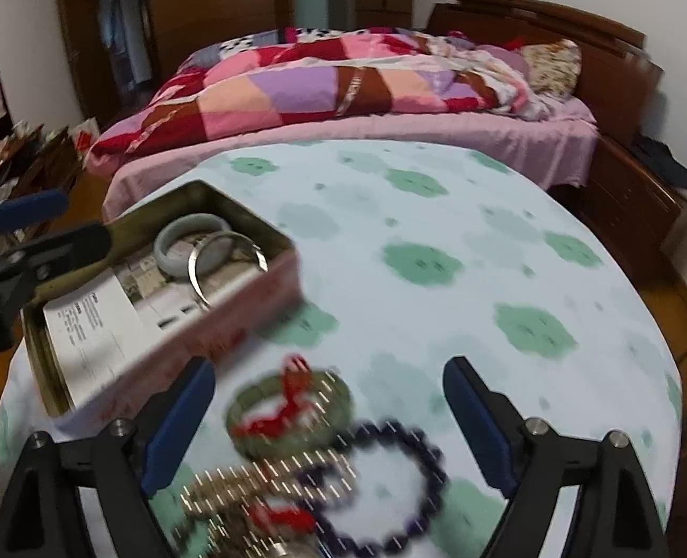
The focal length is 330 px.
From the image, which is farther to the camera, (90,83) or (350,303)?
(90,83)

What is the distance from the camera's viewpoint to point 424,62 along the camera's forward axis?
101.6cm

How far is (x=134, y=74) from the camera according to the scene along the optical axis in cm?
316.8

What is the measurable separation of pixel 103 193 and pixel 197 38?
1877mm

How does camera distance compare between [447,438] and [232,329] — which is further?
[232,329]

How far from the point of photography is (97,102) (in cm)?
228.1

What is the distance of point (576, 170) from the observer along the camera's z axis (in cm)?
110.2

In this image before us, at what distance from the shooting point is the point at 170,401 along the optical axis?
80 mm

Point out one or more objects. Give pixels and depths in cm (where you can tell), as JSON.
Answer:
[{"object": "open metal tin", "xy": [251, 291], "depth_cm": 18.9}, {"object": "patchwork quilt", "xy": [336, 87], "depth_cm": 81.3}, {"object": "dark purple bead bracelet", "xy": [389, 489]}, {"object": "pale jade bangle", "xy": [190, 243]}]

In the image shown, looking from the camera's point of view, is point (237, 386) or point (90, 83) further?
point (90, 83)

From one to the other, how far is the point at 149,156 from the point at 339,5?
3.14m

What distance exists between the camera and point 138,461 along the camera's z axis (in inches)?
2.32

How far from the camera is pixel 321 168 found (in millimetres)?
354

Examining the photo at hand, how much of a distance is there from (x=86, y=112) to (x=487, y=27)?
11.530ft

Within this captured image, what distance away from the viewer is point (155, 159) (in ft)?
2.35

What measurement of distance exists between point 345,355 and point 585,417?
17.4cm

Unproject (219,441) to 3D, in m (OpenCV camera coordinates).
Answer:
(-0.070, 0.095, 0.161)

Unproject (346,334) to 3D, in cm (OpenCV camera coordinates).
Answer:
(0.2, 3.7, 21.6)
